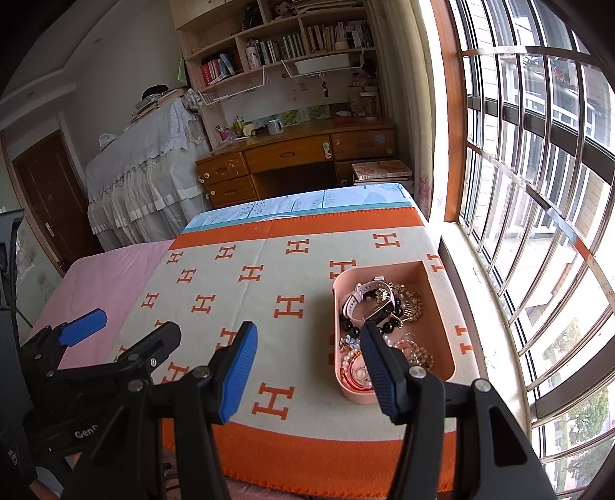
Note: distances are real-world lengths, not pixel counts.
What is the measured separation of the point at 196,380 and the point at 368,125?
1245mm

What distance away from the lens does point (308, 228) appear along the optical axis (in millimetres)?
511

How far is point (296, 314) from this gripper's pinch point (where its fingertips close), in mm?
222

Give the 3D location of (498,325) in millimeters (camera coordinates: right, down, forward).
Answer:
(611, 196, 552)

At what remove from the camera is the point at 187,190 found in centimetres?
134.2

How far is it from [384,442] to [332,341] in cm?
15.1

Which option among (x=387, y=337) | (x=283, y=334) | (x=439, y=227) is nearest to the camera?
(x=387, y=337)

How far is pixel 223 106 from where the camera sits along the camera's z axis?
1427 mm

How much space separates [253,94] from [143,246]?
129.4 centimetres

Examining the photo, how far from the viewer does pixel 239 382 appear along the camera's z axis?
0.083 m

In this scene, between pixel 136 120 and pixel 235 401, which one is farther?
pixel 136 120

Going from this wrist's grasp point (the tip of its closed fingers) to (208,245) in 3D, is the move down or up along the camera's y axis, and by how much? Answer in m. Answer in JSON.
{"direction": "up", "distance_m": 0.087}

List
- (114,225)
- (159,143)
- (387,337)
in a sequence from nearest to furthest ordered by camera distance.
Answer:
(387,337) < (159,143) < (114,225)

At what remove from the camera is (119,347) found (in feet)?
1.173

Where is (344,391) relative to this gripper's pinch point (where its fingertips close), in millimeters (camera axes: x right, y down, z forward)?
(37, 98, 93)

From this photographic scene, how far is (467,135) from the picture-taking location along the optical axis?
26.54 inches

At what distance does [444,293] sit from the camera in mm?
310

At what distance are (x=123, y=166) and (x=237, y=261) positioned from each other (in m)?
1.747

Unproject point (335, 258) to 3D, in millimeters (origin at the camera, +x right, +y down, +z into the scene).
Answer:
(49, -11, 422)

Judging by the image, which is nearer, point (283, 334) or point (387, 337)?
point (387, 337)

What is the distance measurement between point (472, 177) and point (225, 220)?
3.208ft

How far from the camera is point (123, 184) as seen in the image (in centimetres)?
134.3

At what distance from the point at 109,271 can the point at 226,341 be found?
1.061 m

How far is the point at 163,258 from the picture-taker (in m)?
0.573

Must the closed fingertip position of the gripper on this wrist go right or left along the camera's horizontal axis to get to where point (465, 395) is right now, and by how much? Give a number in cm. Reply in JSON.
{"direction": "right", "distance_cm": 5.5}

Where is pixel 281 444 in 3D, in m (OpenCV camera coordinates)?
(-0.031, 0.203, 0.208)

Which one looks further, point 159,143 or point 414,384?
point 159,143
